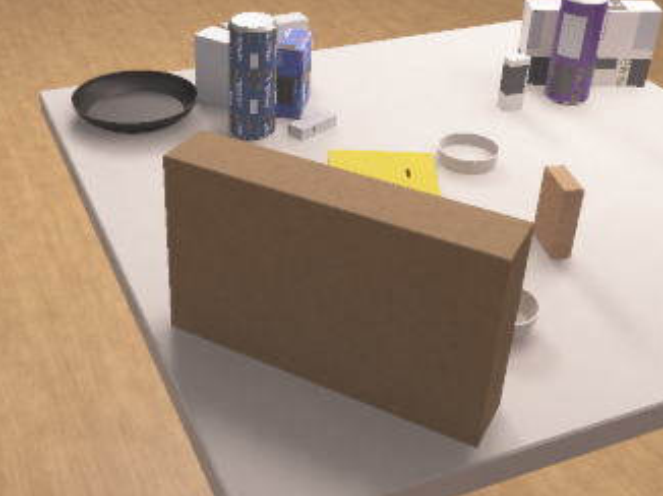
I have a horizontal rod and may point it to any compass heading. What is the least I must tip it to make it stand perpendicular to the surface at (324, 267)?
~0 deg

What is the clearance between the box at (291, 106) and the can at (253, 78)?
~0.017 m

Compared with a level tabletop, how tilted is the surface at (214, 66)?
~90 deg

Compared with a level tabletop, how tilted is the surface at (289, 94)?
~89 deg

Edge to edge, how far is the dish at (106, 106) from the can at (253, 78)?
~0.044 m

